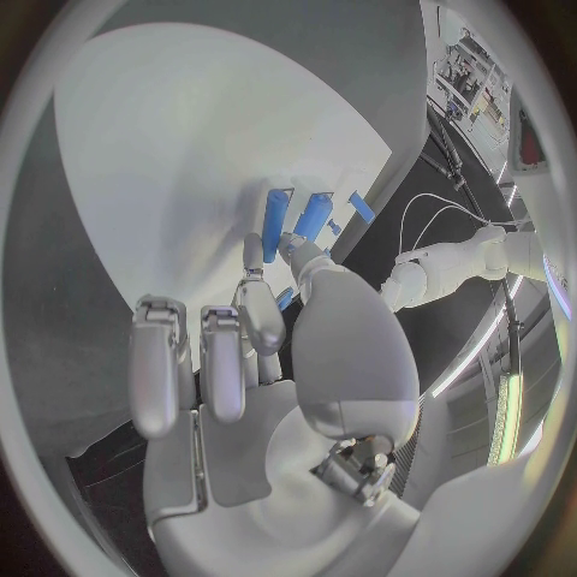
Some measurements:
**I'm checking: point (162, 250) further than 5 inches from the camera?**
No.

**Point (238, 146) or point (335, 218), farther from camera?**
Point (335, 218).

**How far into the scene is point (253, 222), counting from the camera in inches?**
Roughly 5.4 inches.

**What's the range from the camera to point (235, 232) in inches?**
Roughly 5.1 inches.

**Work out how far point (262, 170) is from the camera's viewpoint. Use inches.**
Roughly 4.0 inches.

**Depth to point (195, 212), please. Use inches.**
Roughly 3.5 inches.

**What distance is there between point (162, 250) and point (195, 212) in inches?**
Roughly 1.2 inches.

